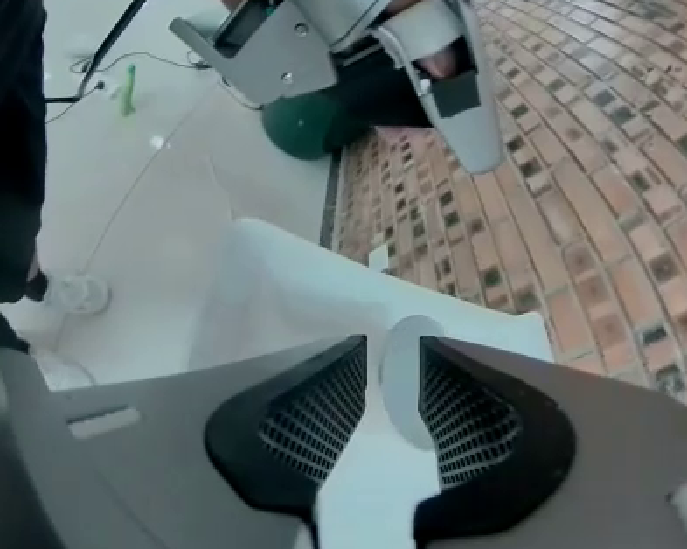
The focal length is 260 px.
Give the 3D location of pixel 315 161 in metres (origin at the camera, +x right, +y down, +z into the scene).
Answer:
(-0.174, -0.630, 1.408)

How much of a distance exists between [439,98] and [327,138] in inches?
51.04

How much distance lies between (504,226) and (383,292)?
43.7 centimetres

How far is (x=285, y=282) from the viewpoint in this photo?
19.2 cm

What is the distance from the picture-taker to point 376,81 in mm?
122

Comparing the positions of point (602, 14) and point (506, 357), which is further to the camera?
point (602, 14)

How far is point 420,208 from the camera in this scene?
76.4cm

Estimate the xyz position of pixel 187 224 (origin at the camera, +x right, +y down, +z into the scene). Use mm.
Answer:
(-601, -165, 955)

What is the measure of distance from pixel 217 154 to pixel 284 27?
1.26 meters

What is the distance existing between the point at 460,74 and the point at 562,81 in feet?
2.37

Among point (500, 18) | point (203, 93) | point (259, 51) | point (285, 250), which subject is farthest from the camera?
point (203, 93)

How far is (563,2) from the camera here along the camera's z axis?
0.38m

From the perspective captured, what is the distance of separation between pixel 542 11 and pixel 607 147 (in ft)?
2.28

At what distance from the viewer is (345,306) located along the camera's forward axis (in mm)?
212

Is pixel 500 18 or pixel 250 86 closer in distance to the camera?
pixel 250 86

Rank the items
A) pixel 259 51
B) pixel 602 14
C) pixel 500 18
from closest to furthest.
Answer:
pixel 259 51 → pixel 602 14 → pixel 500 18

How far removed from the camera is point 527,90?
1.632 ft

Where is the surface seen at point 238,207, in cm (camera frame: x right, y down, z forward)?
(-46.1, -27.4, 110.3)

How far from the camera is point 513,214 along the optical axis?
49.7 cm

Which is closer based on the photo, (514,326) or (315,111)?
(514,326)

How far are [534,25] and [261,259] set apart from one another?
110.4cm

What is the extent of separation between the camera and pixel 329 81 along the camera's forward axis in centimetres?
9.3

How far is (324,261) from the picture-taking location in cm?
21.0
